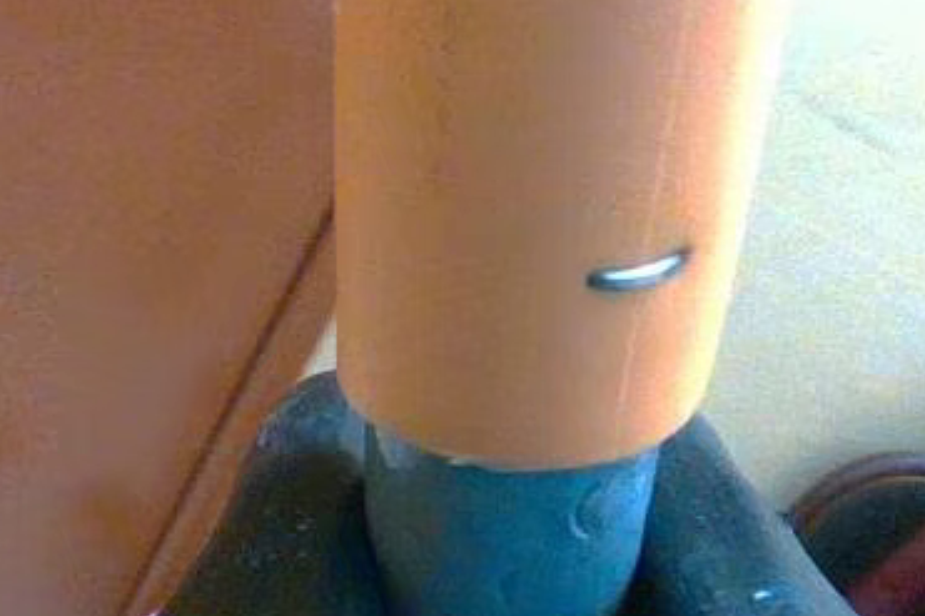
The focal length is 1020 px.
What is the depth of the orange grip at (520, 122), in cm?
5.9
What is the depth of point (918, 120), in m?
0.701
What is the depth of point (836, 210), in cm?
73.9
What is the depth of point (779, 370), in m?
0.815
